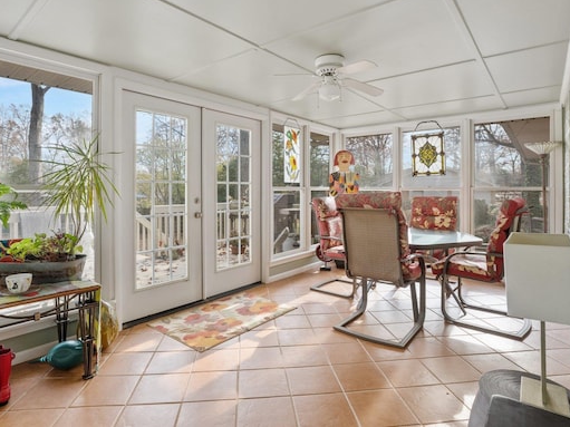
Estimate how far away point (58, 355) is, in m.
2.332
